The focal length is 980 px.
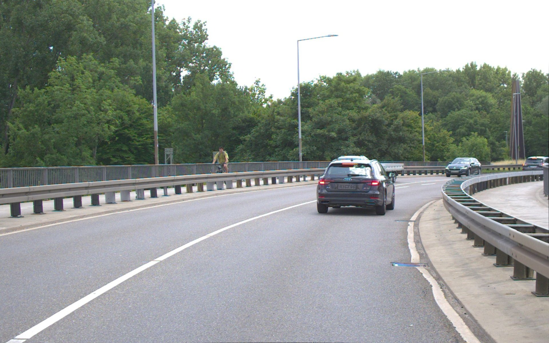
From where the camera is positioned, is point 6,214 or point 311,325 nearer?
point 311,325

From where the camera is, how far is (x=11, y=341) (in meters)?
7.81

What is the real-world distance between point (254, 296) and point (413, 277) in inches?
109

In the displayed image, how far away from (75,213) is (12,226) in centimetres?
409

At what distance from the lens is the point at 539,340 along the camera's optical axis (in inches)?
310

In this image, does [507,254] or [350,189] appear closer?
[507,254]

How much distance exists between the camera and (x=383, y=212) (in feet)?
80.7

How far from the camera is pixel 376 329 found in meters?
8.78

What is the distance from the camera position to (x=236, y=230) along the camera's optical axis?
19.6m

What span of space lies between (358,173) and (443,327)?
15.6 meters

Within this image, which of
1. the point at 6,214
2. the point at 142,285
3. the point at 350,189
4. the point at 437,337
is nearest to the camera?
the point at 437,337

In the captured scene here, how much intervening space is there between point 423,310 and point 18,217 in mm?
13411

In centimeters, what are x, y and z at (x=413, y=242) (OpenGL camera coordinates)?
(249, -131, -1738)

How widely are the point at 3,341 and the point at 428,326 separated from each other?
3.77 m

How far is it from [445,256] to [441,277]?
201cm

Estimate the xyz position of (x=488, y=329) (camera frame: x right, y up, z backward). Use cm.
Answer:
(189, -141, -859)

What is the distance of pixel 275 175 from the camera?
44861mm

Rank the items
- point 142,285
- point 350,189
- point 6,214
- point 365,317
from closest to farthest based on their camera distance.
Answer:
point 365,317
point 142,285
point 6,214
point 350,189

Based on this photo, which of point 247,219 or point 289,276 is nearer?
point 289,276

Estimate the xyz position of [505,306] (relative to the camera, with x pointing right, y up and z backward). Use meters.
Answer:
(2.30, -1.36, -9.67)

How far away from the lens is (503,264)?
42.3 ft

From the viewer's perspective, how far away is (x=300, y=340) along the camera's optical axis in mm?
8118

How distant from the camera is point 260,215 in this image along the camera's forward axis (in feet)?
79.1
